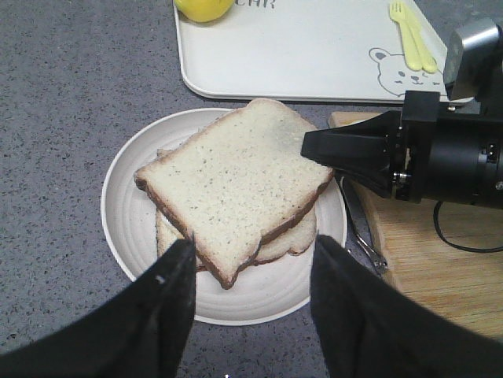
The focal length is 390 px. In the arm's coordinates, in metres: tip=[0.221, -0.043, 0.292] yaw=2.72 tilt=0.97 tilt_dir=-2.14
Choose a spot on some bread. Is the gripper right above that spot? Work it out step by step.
Bread: pixel (238, 184)
Spot straight below the gripper: (187, 369)
Offset right in the image ~ 0.023 m
Offset up in the image ~ 0.123 m
Image right, in the arm's axes = (cos(yaw), sin(yaw)) = (cos(2.72), sin(2.72)) = (-0.912, 0.409)
Image up, in the arm's axes = (-sin(yaw), cos(yaw)) = (-0.409, -0.912)
Move = offset right * image right + offset up * image up = 0.023 * (-0.912, 0.409) + 0.123 * (-0.409, -0.912) = (-0.071, -0.103) m
Goal = tip + move = (0.221, -0.043) + (-0.071, -0.103) = (0.150, -0.146) m
Distance to move = sqrt((-0.071)**2 + (-0.103)**2) = 0.125 m
Lined up (within 0.02 m)? 0.125 >= 0.02, so no
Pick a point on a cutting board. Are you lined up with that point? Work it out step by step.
Cutting board: pixel (458, 283)
Spot straight below the gripper: (187, 369)
Offset right in the image ~ 0.215 m
Offset up in the image ~ 0.070 m
Image right, in the arm's axes = (cos(yaw), sin(yaw)) = (cos(2.72), sin(2.72)) = (-0.912, 0.409)
Image up, in the arm's axes = (-sin(yaw), cos(yaw)) = (-0.409, -0.912)
Move = offset right * image right + offset up * image up = 0.215 * (-0.912, 0.409) + 0.070 * (-0.409, -0.912) = (-0.225, 0.024) m
Goal = tip + move = (0.221, -0.043) + (-0.225, 0.024) = (-0.004, -0.019) m
Distance to move = sqrt((-0.225)**2 + 0.024**2) = 0.226 m
Lined up (within 0.02 m)? 0.226 >= 0.02, so no
